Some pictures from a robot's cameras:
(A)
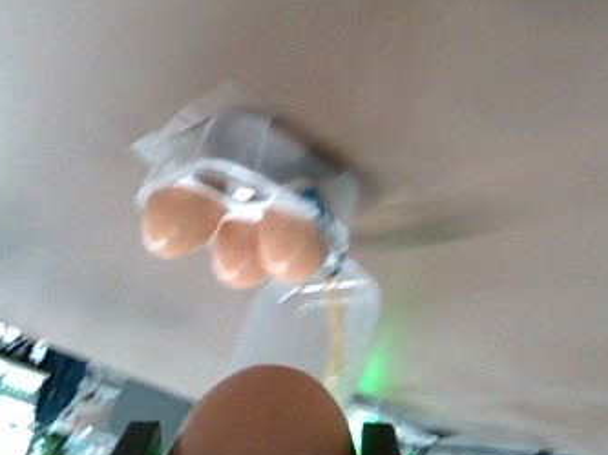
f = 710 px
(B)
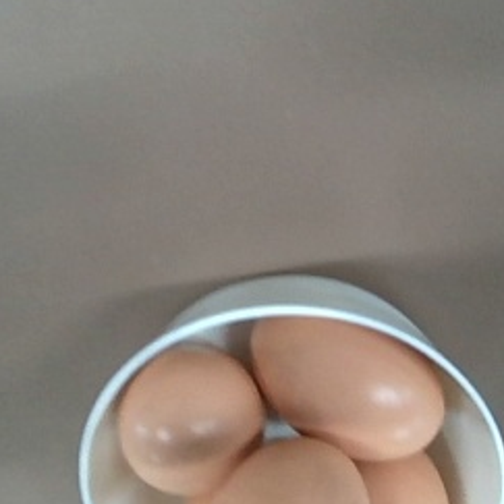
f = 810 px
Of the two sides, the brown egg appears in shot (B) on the right.
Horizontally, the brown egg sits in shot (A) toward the left.
